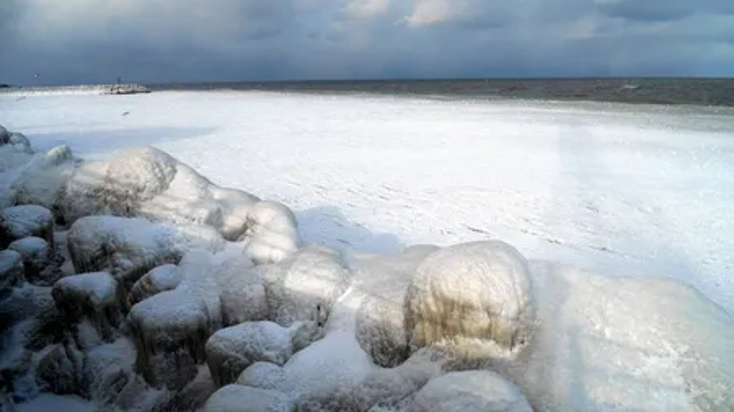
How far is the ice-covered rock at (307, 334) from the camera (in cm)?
421.5
